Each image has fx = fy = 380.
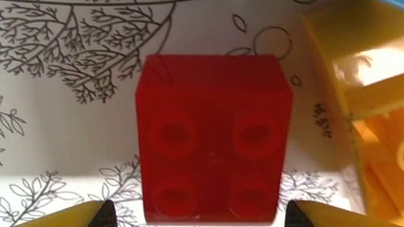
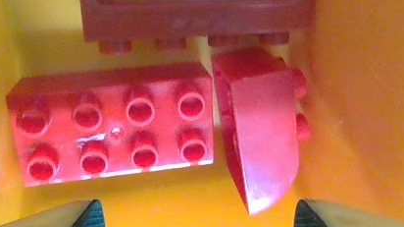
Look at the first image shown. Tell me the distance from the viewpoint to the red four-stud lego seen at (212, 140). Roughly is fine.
3 inches
